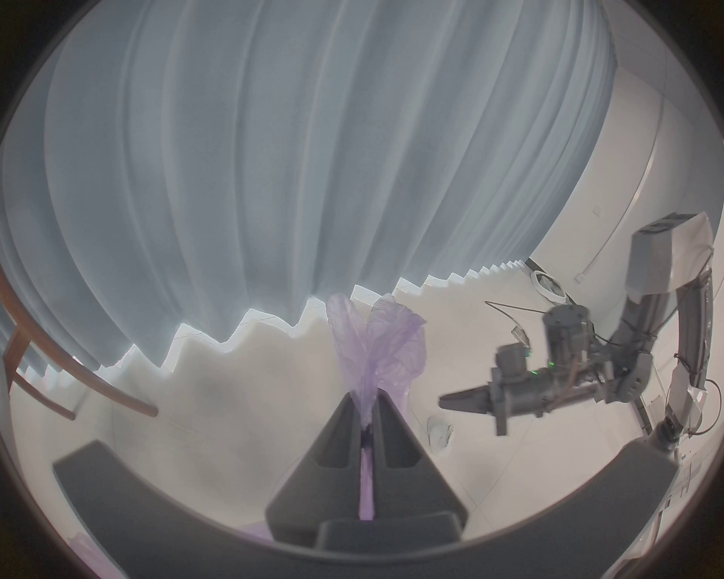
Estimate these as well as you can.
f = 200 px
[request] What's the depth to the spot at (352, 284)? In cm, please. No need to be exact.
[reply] ~57 cm
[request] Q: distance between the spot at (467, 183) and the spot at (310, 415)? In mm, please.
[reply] ~805 mm
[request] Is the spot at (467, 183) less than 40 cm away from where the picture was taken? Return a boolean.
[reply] false
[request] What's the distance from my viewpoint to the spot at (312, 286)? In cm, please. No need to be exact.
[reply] ~57 cm
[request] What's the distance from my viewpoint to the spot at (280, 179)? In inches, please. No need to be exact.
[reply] ~11 in
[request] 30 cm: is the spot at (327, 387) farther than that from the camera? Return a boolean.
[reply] true
